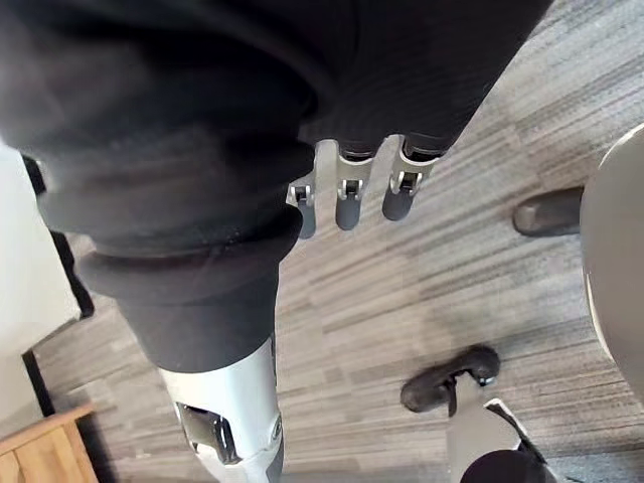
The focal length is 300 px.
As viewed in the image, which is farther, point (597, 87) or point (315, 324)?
point (315, 324)

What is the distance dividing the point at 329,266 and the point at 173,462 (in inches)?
32.55

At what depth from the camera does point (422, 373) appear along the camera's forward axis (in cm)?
58.5

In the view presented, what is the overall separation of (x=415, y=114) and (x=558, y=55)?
58.4 cm

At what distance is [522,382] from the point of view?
52.8 cm

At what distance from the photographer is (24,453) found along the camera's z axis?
0.993 m

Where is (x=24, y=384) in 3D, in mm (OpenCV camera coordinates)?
(-1221, 554, 1260)

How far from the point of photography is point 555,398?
509mm

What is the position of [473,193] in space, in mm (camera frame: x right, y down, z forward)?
(277, -104, 526)

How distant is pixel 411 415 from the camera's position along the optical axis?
0.608m

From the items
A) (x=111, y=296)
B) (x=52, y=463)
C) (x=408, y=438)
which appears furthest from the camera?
(x=52, y=463)

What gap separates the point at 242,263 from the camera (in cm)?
6.1

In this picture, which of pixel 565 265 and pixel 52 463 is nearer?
pixel 565 265

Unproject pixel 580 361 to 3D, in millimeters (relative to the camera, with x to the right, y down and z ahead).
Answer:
(433, 176, 489)

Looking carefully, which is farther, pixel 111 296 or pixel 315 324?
pixel 315 324

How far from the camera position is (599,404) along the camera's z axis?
0.486 meters

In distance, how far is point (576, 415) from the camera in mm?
500

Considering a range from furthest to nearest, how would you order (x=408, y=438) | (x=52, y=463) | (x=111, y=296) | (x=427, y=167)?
1. (x=52, y=463)
2. (x=408, y=438)
3. (x=427, y=167)
4. (x=111, y=296)

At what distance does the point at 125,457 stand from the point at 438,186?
1324 mm

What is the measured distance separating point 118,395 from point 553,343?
123.5cm

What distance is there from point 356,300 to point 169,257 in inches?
23.23

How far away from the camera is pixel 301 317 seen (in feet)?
2.262

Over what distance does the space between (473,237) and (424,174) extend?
1.447 feet
